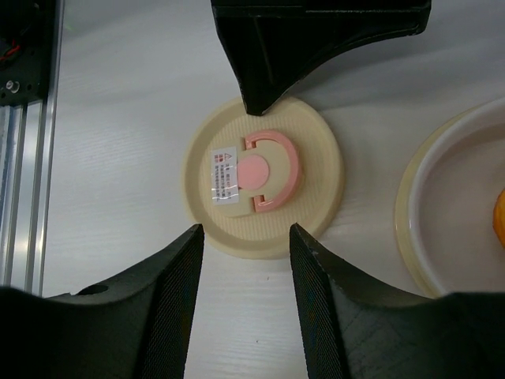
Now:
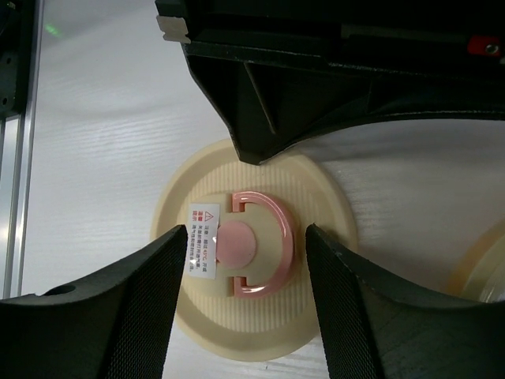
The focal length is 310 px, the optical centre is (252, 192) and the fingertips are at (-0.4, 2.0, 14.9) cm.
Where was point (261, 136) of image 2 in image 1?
[263, 87]
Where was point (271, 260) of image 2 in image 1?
[281, 178]
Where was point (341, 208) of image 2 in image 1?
[332, 139]
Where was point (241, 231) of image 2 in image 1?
[255, 161]
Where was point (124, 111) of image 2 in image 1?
[141, 93]
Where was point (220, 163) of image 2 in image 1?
[231, 119]
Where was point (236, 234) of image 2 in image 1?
[252, 165]
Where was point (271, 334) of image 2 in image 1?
[283, 237]
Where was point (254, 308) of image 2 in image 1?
[269, 218]
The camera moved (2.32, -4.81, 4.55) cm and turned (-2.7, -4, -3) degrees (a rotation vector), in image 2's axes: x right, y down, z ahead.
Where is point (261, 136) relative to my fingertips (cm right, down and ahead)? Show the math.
Match in image 1: (263, 87)
Lens distortion: small
With the camera's turn undone = (263, 87) rotated by (2.7, 4, 3) degrees = (291, 71)
Shift in y = 71 - 136 = -65 px
Pixels from centre = 71 - 192 = -121 px
Depth = (focal length * move down - pixels from centre * move ahead) / shift = (310 * (-4.81) - (-121) * 4.55) / (-65) = (-1491.1 - (-550.55)) / (-65) = -940.55 / (-65) = 14.5 cm
Right of the camera = (x - centre x) * depth / focal length = (261 - 252) * 14.5 / 310 = 0.4 cm
Down from the camera = (y - centre y) * depth / focal length = (136 - 192) * 14.5 / 310 = -2.6 cm
Offset = (right, down, depth) - fingertips = (0.4, -2.6, 14.5) - (-0.4, 2.0, 14.9) = (0.8, -4.6, -0.4) cm
Would closing now pinch that exact spot? no
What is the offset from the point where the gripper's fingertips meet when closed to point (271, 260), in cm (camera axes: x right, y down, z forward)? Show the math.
Match in image 1: (281, 178)
Lens distortion: small
With the camera's turn undone = (281, 178) rotated by (2.7, 4, 3) degrees = (304, 165)
Shift in y = 165 - 260 = -95 px
Pixels from centre = 165 - 192 = -27 px
Depth = (focal length * move down - pixels from centre * move ahead) / shift = (310 * (-4.81) - (-27) * 4.55) / (-95) = (-1491.1 - (-122.85)) / (-95) = -1368.25 / (-95) = 14.4 cm
Right of the camera = (x - centre x) * depth / focal length = (271 - 252) * 14.4 / 310 = 0.9 cm
Down from the camera = (y - centre y) * depth / focal length = (260 - 192) * 14.4 / 310 = 3.2 cm
Offset = (right, down, depth) - fingertips = (0.9, 3.2, 14.4) - (-0.4, 2.0, 14.9) = (1.3, 1.2, -0.5) cm
Would closing now pinch that exact spot? yes
